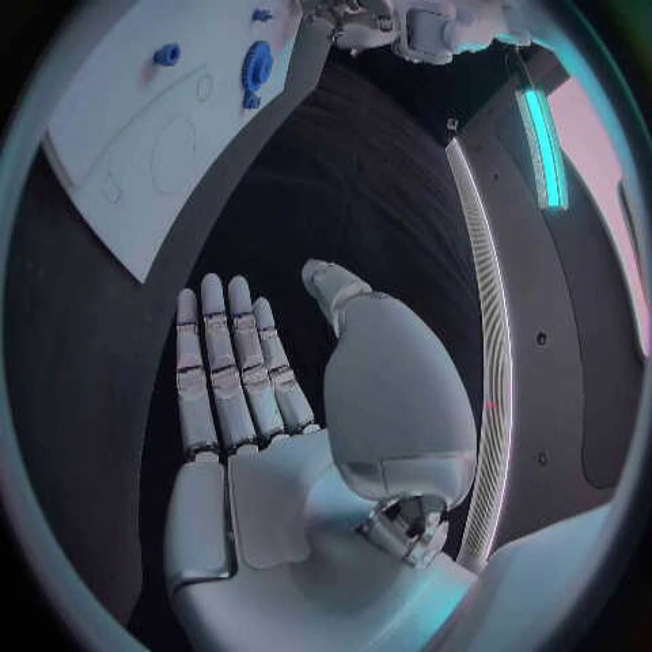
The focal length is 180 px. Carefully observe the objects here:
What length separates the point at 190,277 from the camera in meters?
0.24

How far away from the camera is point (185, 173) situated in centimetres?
13.5

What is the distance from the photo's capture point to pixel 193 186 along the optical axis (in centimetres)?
16.0

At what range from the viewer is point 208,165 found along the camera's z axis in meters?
0.17

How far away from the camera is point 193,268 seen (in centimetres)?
24.0

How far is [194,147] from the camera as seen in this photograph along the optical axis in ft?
0.42

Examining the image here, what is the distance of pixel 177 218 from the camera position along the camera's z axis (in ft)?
0.51

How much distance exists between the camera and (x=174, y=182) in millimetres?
125

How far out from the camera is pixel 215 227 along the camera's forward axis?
265 millimetres
